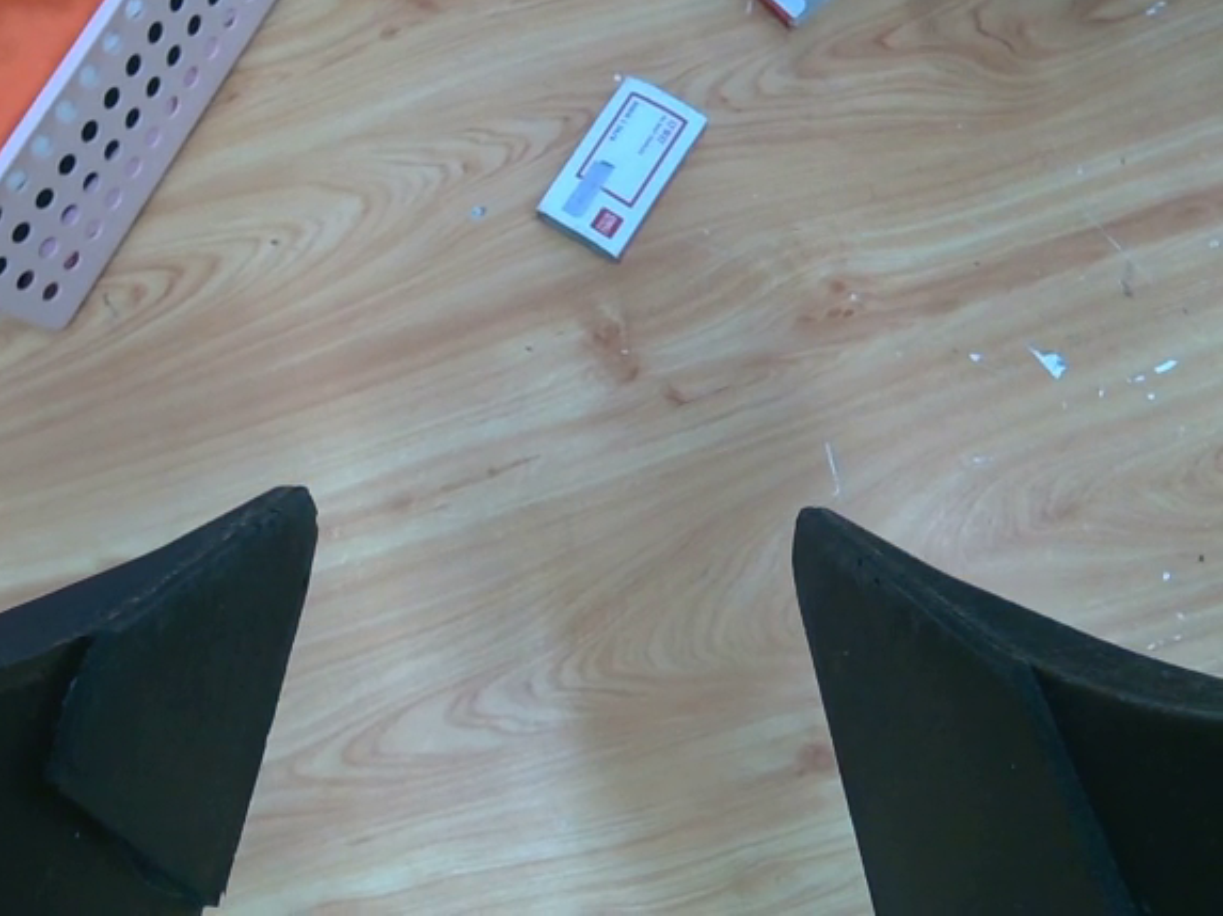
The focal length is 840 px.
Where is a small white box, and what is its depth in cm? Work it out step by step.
Location: (605, 195)
Endpoints: (576, 236), (667, 94)
Apparent size = √((667 - 576)² + (236 - 94)²) = 169 px
True size ≈ 6.9 cm
Distance from the camera = focal length × true size / apparent size = 840 × 6.9 / 169 = 34.3 cm
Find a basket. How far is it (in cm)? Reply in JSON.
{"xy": [58, 199], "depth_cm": 30.7}
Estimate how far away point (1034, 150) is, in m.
0.333
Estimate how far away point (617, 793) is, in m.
0.302
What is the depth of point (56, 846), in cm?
7.6
